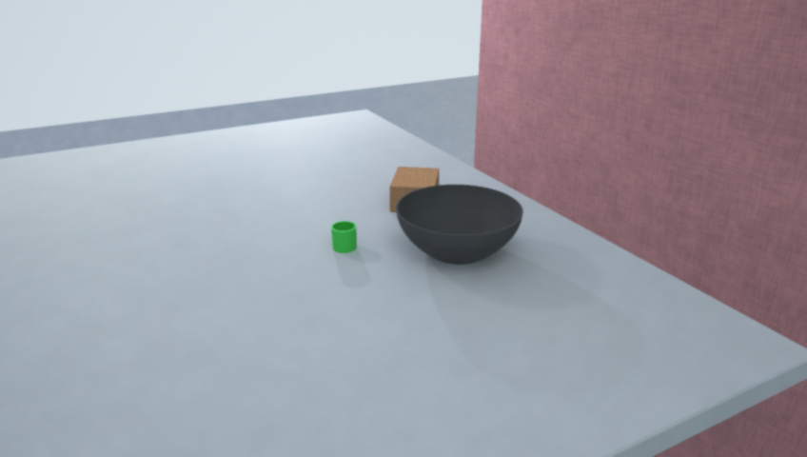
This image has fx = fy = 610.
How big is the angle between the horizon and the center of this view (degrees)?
26

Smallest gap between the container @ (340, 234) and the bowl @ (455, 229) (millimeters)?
59

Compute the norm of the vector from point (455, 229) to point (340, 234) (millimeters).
170

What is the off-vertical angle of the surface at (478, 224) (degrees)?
45

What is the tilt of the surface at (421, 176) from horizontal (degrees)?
0

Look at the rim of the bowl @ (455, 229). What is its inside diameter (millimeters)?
162

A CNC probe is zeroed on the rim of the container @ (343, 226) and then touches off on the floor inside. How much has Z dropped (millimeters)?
27

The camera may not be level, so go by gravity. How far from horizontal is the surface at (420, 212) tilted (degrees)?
57

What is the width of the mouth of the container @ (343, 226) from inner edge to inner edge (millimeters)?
30

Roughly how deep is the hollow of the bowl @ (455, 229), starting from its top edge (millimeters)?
58

